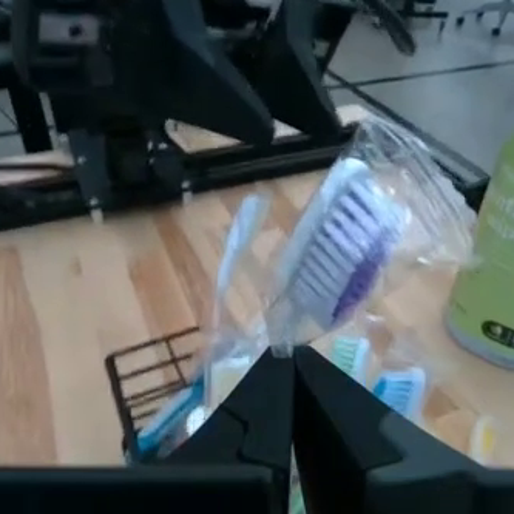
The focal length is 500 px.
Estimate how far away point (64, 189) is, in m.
0.59
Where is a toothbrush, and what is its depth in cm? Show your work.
Location: (354, 354)
Opposite edges: (330, 353), (368, 362)
Apparent size = sqrt((368 - 330)^2 + (362 - 353)^2) = 39 px
True size ≈ 1.6 cm
Depth = focal length * true size / apparent size = 500 * 1.6 / 39 = 20.5 cm
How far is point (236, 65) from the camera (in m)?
0.26
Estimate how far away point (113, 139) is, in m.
0.56
